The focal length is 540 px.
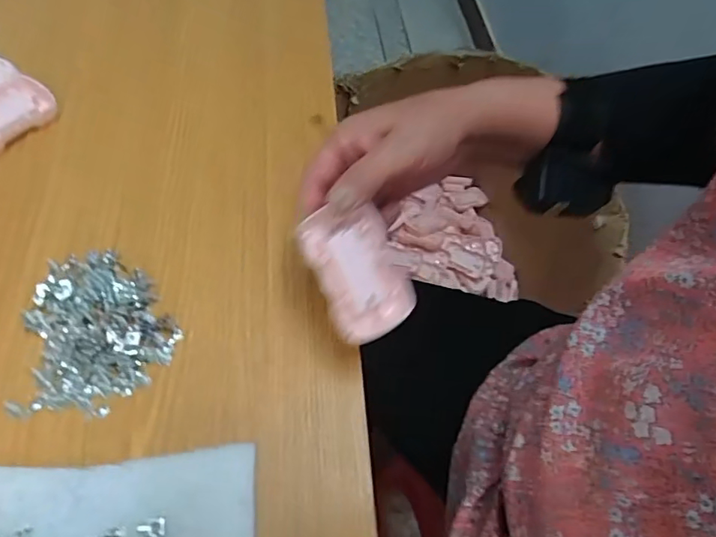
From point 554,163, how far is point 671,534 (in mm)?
242

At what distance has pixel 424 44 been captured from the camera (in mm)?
1849

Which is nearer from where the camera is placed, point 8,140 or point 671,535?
point 671,535

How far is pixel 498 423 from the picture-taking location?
0.42 meters

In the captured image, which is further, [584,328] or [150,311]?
[150,311]

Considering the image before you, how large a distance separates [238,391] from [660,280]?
26.9 cm

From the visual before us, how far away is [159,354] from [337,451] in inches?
5.58

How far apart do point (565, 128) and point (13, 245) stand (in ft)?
1.41

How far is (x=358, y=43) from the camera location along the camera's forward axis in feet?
5.71

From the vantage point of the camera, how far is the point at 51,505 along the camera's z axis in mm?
320

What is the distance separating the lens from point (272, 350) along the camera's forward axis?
0.39m

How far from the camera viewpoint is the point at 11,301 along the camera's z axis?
1.298ft

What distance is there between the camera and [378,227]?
1.203 feet

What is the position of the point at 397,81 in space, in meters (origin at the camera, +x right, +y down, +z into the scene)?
(0.075, -0.355, 1.028)

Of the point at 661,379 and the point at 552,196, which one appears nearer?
the point at 661,379

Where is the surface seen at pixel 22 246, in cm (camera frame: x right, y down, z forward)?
(-26.2, -1.7, 42.4)

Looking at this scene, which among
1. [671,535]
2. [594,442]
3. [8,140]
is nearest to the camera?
[671,535]

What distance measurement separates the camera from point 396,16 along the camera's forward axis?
1.76m

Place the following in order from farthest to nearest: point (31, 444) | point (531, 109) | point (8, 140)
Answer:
point (8, 140), point (531, 109), point (31, 444)

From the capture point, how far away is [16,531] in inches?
12.26

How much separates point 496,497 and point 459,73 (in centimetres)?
87.9

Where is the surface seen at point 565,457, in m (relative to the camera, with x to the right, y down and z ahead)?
(0.121, 0.111, 0.317)

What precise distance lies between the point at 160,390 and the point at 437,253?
79.3cm
